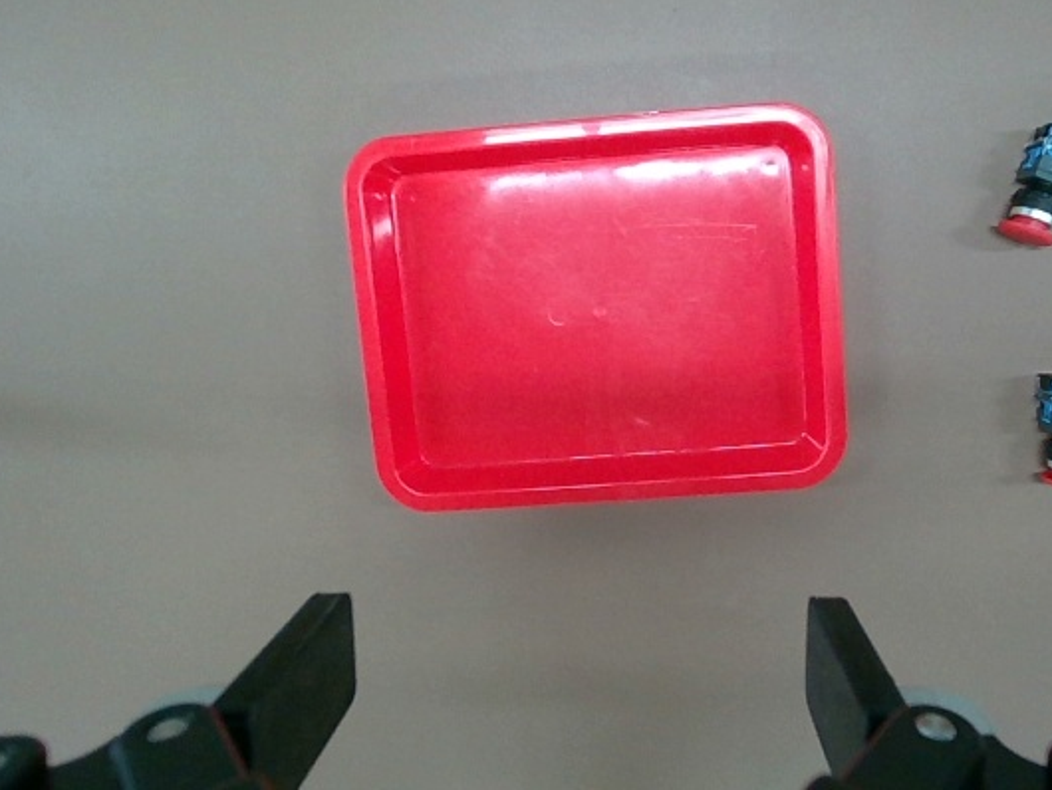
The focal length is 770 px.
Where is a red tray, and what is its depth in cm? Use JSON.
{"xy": [600, 298], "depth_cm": 55.1}
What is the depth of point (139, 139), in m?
0.553
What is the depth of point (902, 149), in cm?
53.4
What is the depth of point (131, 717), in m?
0.603
